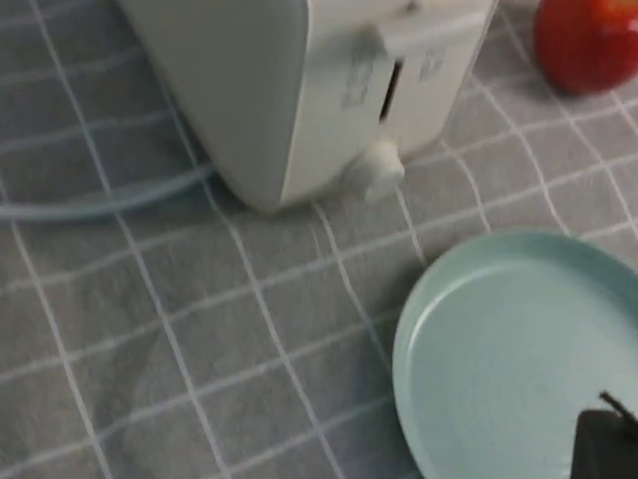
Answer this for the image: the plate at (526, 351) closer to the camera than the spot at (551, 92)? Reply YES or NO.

YES

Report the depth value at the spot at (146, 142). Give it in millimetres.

approx. 444 millimetres

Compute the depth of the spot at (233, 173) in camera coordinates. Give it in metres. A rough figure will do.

approx. 0.42 metres

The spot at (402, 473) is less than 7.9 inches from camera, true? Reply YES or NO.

NO

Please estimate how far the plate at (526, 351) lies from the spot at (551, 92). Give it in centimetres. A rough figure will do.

approx. 21 centimetres

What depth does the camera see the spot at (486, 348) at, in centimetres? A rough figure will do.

approx. 44 centimetres

